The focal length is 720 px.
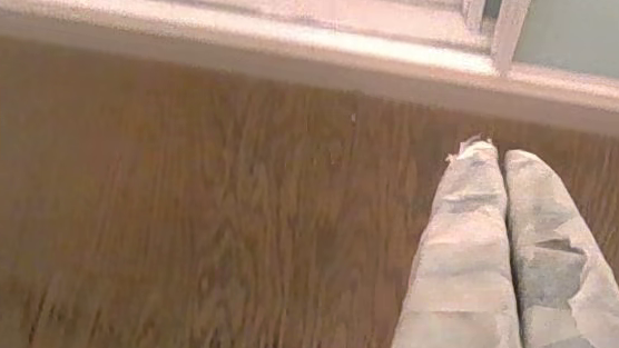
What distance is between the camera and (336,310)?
2.143 ft

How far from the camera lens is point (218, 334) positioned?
2.160 ft

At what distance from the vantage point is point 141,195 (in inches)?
27.92

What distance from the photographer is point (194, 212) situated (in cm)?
69.8

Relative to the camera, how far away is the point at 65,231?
70.5 centimetres

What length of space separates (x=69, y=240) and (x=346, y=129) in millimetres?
274

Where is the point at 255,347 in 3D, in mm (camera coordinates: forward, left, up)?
(651, 45, -155)

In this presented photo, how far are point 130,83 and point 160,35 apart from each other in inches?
2.55

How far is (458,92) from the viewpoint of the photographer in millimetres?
689

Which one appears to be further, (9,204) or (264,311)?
(9,204)

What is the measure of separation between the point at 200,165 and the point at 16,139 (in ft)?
0.581

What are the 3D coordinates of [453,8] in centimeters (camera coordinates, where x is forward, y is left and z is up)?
(66.6, -13.6, 15.4)

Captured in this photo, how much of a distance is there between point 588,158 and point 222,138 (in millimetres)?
357

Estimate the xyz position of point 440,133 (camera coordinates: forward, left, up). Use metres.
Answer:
(0.698, -0.129, 0.039)

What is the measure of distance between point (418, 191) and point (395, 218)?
3.3 cm

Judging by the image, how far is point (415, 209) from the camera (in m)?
0.664

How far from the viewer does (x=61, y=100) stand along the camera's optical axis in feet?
2.459

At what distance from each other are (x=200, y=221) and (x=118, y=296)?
9.7 centimetres

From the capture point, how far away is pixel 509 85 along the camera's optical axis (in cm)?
64.0
